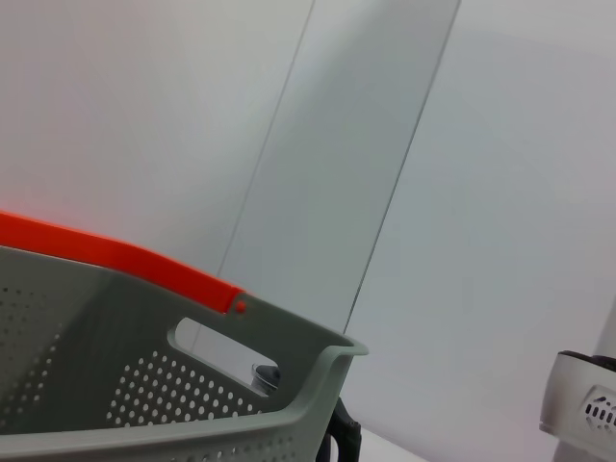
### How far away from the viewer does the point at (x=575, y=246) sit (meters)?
About 0.837 m

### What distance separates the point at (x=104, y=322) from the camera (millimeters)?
About 477 mm

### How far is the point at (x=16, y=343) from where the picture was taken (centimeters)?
About 43.7 cm

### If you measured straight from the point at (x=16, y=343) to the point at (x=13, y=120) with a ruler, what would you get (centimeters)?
About 16.2 cm

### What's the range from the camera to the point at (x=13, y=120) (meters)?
About 0.409 m

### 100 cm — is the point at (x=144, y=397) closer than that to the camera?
Yep

